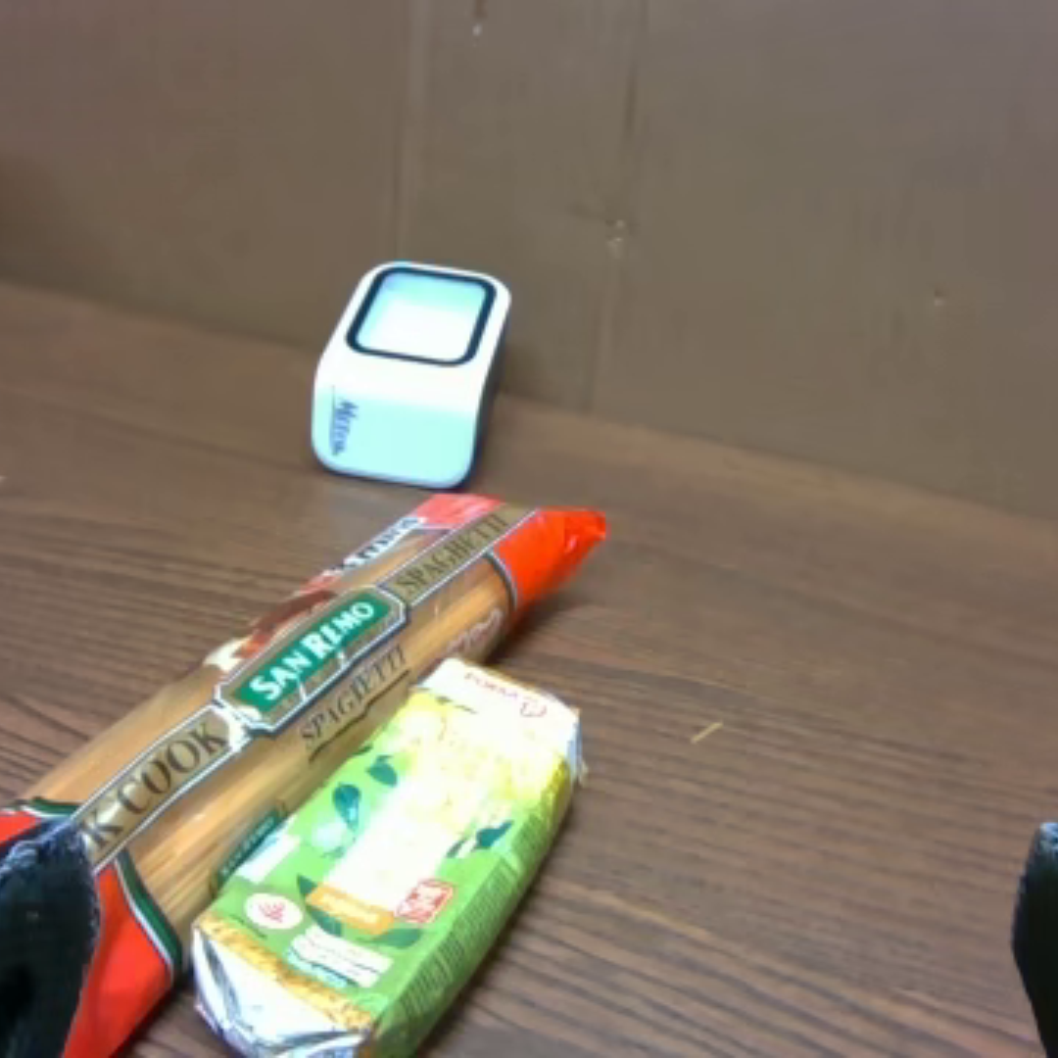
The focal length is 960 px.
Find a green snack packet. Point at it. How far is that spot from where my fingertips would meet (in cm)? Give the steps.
Where the fingertips would meet: pixel (548, 875), depth ~ 9.5 cm
Green snack packet: pixel (345, 930), depth ~ 24.3 cm
Forward = object depth - fingertip depth = 24.3 - 9.5 = 14.8 cm
Right of the fingertips ~ -5.2 cm
Down from the fingertips ~ 6.9 cm
Straight-line distance = sqrt(forward**2 + right**2 + down**2) = sqrt(14.8**2 + (-5.2)**2 + 6.9**2) = 17.1 cm
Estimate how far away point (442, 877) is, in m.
0.262
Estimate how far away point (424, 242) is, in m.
0.628
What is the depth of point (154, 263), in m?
0.703
